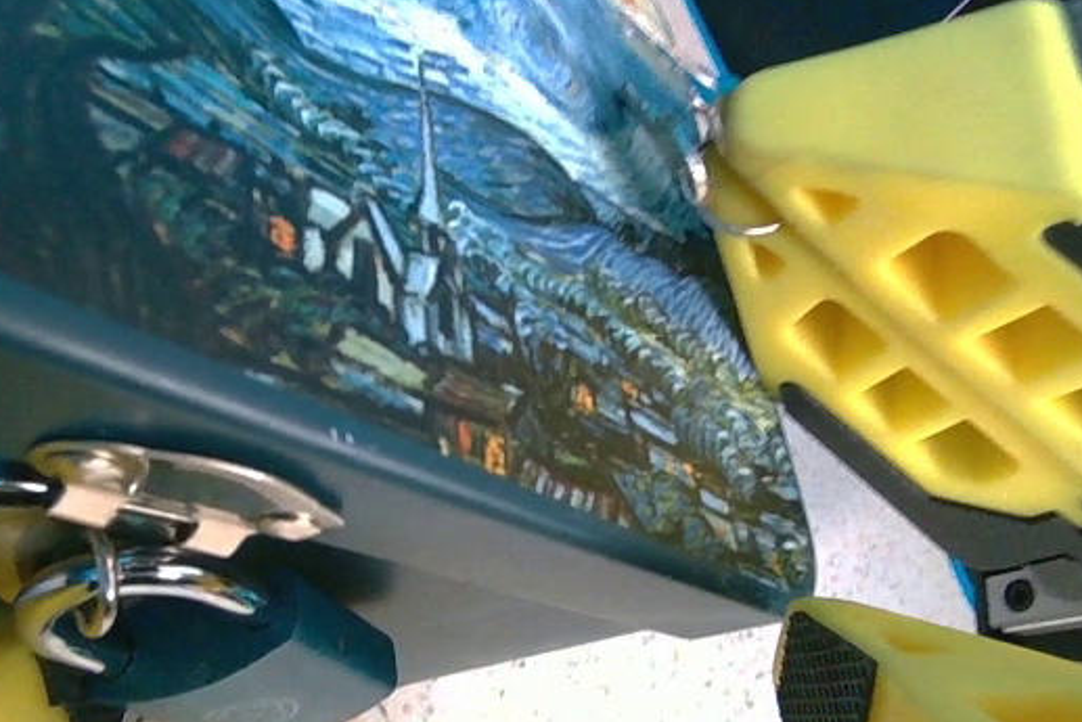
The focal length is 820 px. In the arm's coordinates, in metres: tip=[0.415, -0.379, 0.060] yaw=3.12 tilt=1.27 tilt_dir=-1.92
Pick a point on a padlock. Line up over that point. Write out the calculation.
Padlock: at (237, 643)
Spot straight below the gripper: (448, 639)
Error right in the image ≈ -0.025 m
Error up in the image ≈ -0.006 m
Image right, in the arm's axes = (cos(yaw), sin(yaw)) = (cos(3.12), sin(3.12)) = (-1.000, 0.022)
Image up, in the arm's axes = (-sin(yaw), cos(yaw)) = (-0.022, -1.000)
Move = error right × image right + error up × image up = -0.025 × (-1.000, 0.022) + (-0.006) × (-0.022, -1.000) = (0.025, 0.005) m
New position = tip + move = (0.415, -0.379) + (0.025, 0.005) = (0.440, -0.374) m
Length of the move = √(0.025² + 0.005²) = 0.025 m
Lined up already (within 0.02 m)? 0.025 ≥ 0.02, so no
